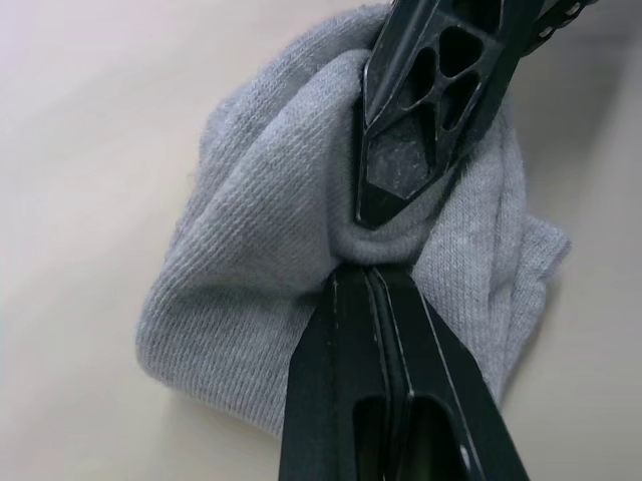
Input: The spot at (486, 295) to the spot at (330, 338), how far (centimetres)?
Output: 3.8 centimeters
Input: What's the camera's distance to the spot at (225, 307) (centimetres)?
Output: 7.7 centimeters
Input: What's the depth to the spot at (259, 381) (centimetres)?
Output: 7.8 centimeters
